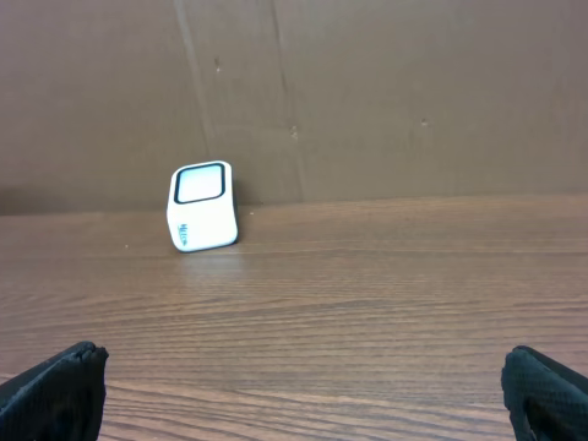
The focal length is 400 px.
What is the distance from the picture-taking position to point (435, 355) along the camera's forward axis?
324 millimetres

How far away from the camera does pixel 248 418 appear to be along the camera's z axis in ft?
0.985

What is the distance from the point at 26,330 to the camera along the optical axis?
450mm

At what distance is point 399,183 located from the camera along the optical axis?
60.6 cm

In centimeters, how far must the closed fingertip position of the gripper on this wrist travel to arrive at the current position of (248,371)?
26.9

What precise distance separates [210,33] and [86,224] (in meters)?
0.393

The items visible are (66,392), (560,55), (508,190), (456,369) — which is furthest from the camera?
(508,190)

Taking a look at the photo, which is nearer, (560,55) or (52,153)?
(560,55)

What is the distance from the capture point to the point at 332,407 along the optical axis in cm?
29.6

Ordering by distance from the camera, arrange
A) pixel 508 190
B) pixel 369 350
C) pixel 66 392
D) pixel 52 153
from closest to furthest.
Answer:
pixel 66 392
pixel 369 350
pixel 508 190
pixel 52 153

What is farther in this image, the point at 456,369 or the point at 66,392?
the point at 456,369

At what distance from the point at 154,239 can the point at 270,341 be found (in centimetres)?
31.9

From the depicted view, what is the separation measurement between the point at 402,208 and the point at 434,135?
0.376 feet

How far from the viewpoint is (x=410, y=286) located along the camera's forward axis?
1.352 feet

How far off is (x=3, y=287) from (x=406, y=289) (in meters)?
0.528

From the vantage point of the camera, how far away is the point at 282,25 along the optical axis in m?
0.546

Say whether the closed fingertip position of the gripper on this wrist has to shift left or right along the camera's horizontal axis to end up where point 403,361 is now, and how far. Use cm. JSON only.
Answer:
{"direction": "right", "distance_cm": 8.6}

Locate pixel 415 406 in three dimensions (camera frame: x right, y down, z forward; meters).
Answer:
(0.089, 0.136, 0.285)

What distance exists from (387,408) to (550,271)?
0.787 ft

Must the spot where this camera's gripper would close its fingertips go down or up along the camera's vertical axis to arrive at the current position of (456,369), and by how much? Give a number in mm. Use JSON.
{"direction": "down", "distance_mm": 84}

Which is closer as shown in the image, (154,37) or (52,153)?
(154,37)

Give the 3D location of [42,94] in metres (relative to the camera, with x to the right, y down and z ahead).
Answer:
(-0.433, -0.217, 0.701)

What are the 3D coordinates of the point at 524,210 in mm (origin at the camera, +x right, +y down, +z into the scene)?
(313, -14, 521)

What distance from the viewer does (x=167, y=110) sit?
25.63 inches

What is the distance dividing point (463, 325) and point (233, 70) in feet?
1.532

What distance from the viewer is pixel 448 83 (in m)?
0.524

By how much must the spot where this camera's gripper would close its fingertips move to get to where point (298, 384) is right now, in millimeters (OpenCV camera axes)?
(-1, 98, 227)
